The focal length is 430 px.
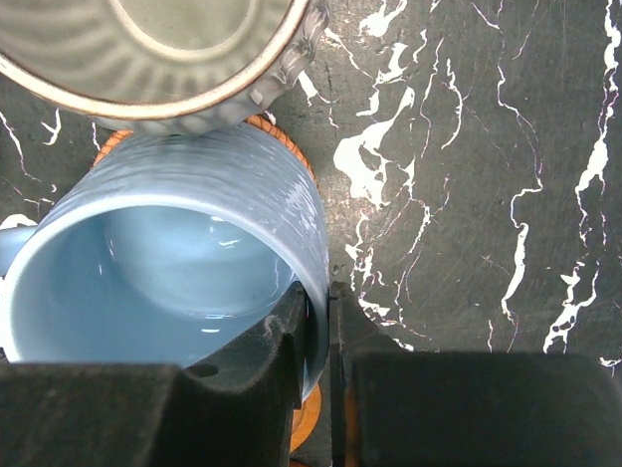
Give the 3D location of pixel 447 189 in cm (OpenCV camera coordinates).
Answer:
(7.0, -2.2, 21.6)

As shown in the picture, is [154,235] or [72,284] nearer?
[72,284]

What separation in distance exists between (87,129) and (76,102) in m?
0.093

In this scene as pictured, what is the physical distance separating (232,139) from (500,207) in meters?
0.149

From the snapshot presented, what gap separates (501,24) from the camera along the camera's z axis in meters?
0.186

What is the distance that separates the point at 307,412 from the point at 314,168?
143 mm

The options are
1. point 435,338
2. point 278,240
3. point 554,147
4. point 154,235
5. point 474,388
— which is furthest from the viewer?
point 435,338

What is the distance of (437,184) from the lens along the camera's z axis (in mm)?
215

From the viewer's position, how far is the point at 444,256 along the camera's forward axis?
0.761 ft

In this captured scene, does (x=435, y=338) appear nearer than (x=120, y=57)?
No

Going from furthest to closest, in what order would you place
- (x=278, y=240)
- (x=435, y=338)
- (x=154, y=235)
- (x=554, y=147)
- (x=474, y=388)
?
(x=435, y=338) → (x=554, y=147) → (x=154, y=235) → (x=278, y=240) → (x=474, y=388)

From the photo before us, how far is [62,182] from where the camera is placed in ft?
0.650

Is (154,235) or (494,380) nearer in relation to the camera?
(494,380)

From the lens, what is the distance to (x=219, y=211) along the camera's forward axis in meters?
0.113

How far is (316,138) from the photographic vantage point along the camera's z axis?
20.0 centimetres

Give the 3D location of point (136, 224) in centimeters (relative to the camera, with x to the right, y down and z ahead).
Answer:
(-7.3, -0.4, 18.7)

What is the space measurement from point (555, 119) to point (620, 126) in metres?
0.038

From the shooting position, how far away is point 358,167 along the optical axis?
0.207 metres

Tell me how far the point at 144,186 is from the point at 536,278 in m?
0.221

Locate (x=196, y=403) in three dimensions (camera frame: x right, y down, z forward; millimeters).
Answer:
(-12, 18, 46)

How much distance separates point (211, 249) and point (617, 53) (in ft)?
0.694

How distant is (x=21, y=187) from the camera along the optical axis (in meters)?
0.197

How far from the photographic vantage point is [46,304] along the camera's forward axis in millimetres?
133
